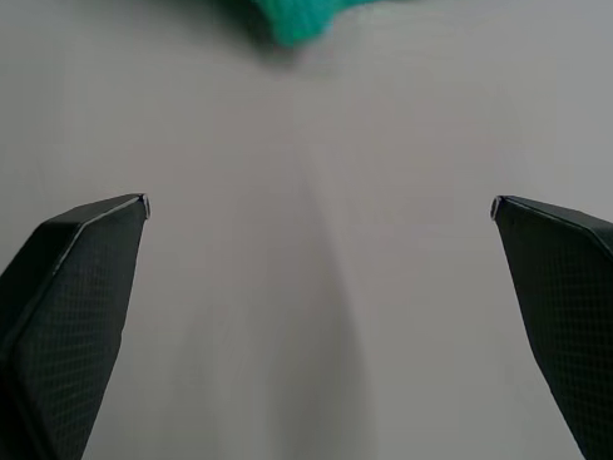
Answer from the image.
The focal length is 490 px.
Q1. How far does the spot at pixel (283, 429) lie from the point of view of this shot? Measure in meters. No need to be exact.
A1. The distance between the lens and the spot at pixel (283, 429) is 0.12 m.

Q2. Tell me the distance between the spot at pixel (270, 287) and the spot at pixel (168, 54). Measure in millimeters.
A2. Going straight from the spot at pixel (270, 287) to the spot at pixel (168, 54) covers 83 mm.

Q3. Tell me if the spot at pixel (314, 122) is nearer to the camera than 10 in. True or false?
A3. True.

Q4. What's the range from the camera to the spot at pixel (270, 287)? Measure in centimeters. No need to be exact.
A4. The estimated depth of the spot at pixel (270, 287) from the camera is 13 cm.

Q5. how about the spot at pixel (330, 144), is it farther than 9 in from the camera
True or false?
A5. False.

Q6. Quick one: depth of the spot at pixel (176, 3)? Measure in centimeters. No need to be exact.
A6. The spot at pixel (176, 3) has a depth from the camera of 17 cm.

